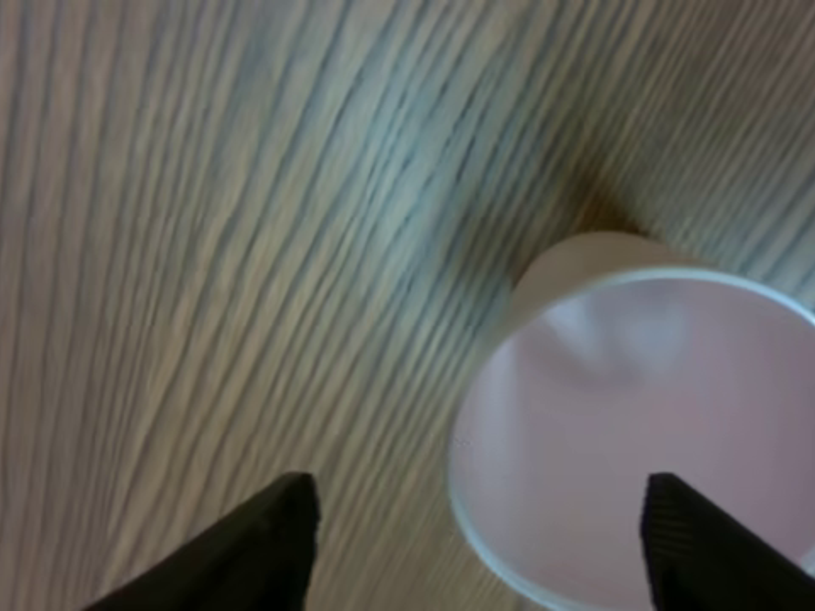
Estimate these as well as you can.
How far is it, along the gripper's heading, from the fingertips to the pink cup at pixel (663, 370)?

0.078 meters ahead.

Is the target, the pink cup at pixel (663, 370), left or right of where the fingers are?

For the pink cup at pixel (663, 370), it's right.

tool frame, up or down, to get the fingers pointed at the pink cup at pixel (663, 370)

It's down in the gripper's frame.

